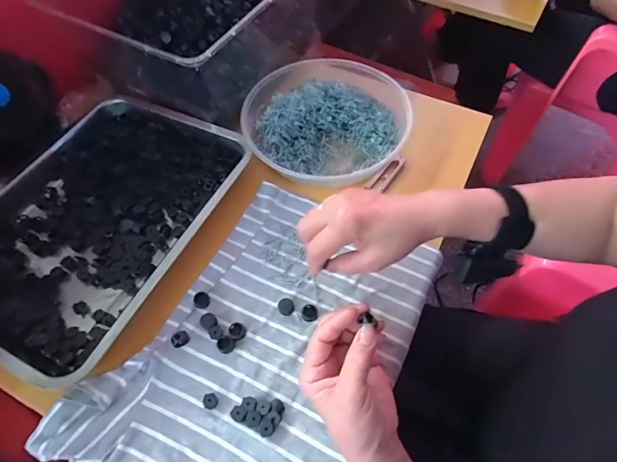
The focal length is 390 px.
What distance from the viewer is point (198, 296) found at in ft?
1.41

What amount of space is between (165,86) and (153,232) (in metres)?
0.23

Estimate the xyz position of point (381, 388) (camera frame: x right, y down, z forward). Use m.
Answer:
(0.068, 0.145, 0.356)

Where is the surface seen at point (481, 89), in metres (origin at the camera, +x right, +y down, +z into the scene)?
(0.552, -0.451, 1.221)

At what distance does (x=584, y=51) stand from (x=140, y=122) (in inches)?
32.20

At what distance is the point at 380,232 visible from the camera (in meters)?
0.34

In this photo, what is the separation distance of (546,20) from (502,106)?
430 millimetres

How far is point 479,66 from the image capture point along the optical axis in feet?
3.62

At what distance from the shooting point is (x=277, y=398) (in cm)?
38.1

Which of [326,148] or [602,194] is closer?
[602,194]

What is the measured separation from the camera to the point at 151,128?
1.834 feet

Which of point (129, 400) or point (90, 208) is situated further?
point (90, 208)

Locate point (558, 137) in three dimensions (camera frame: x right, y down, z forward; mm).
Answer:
(867, -325, 1320)

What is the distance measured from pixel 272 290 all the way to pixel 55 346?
0.23 meters

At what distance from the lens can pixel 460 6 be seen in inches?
31.54

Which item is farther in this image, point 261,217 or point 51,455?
point 261,217

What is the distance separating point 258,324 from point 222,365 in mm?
54

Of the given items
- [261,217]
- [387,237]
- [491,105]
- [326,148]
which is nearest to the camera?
[387,237]

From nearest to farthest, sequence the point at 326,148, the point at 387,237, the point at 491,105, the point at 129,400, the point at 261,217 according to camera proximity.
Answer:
the point at 387,237 → the point at 129,400 → the point at 261,217 → the point at 326,148 → the point at 491,105

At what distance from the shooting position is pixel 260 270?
454 millimetres

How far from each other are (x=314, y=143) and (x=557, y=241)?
316 mm

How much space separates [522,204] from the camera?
0.36 m

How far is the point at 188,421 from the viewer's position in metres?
0.38
